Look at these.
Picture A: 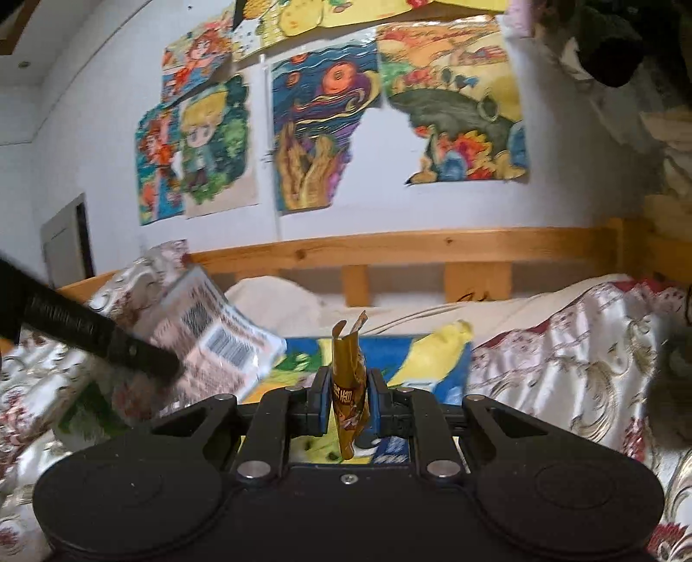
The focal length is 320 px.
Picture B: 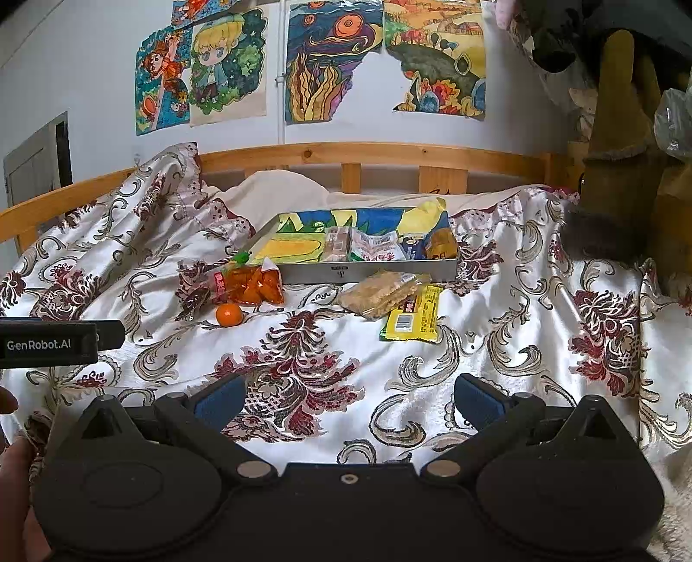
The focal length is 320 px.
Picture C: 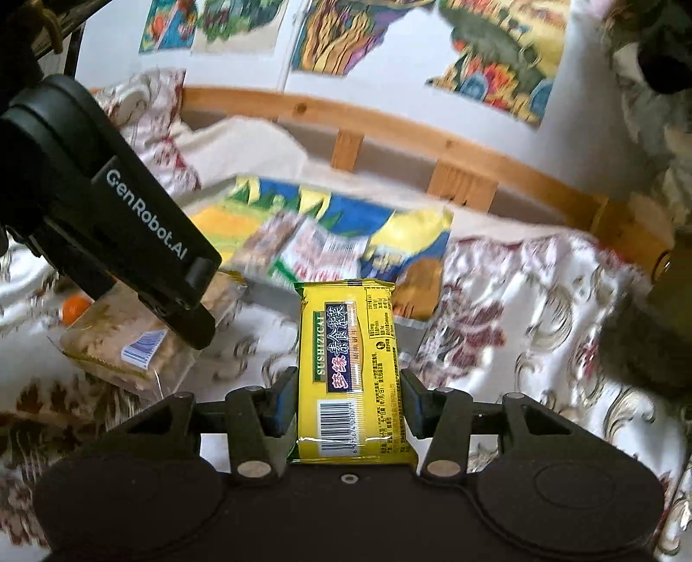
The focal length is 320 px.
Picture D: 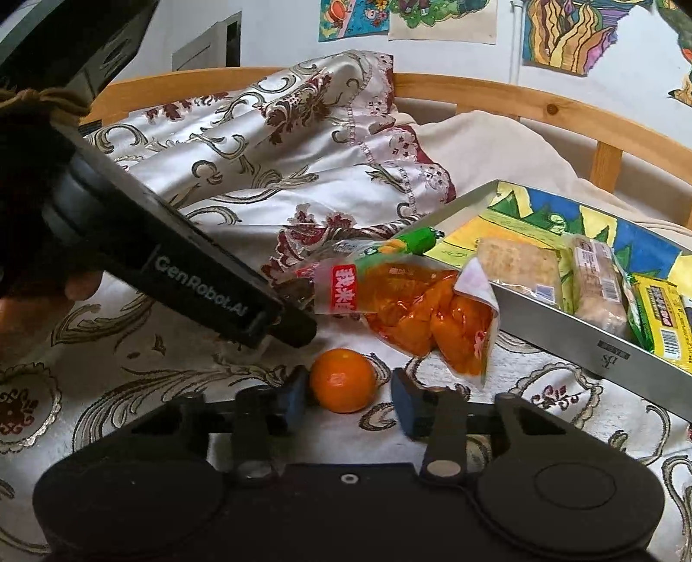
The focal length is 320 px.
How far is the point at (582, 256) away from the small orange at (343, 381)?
About 9.0 inches, straight-line.
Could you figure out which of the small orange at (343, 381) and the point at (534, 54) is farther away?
The point at (534, 54).
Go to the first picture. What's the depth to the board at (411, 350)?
Around 17.7 inches.
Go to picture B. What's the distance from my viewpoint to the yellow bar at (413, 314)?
Roughly 13.5 inches.
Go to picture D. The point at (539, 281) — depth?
Somewhere near 8.5 inches.
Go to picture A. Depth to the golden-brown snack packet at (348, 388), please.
About 5.0 inches.
